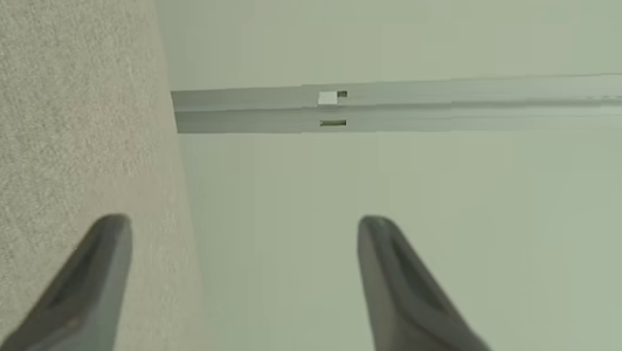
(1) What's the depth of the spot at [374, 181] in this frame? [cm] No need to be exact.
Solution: Approximately 75cm
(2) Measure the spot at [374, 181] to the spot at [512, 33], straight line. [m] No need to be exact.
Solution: Approximately 0.23m
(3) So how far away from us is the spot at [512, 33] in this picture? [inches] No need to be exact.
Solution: Approximately 25in
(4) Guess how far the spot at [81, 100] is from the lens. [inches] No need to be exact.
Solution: Approximately 10in
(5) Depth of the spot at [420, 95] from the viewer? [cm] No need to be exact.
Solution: Approximately 69cm
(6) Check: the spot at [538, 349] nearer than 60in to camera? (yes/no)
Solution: Yes
